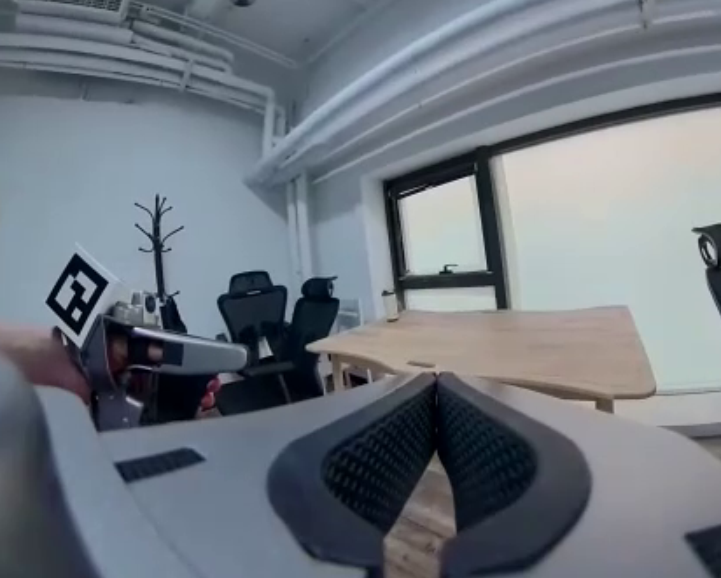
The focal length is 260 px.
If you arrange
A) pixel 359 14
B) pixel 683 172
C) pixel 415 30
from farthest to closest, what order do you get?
pixel 359 14
pixel 415 30
pixel 683 172

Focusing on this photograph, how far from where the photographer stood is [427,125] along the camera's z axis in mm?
1387

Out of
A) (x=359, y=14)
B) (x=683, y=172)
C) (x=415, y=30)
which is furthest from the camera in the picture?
(x=359, y=14)

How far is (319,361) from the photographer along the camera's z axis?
5.275 ft

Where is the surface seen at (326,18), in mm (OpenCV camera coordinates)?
(-468, -2223, 1638)

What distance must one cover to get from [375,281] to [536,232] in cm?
122.3

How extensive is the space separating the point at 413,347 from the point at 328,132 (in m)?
1.432

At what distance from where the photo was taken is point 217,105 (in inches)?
82.96

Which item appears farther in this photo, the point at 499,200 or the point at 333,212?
the point at 333,212

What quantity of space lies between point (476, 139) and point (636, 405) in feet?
5.994

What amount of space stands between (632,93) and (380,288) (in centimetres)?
203.8

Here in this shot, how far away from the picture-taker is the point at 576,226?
1132 mm

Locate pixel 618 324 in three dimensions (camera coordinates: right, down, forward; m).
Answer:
(0.904, 0.172, 0.671)

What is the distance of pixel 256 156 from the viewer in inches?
95.10

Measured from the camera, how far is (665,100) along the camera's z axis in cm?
53.6

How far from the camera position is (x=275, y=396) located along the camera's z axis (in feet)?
4.822

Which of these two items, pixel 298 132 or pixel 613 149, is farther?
pixel 298 132

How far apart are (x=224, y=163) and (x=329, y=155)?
3.466 feet

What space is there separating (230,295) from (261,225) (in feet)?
2.800

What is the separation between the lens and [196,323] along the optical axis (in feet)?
7.058

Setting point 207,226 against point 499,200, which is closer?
point 499,200

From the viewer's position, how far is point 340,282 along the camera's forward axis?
2352mm

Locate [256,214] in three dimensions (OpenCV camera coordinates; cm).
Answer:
(-99.3, -66.1, 246.9)
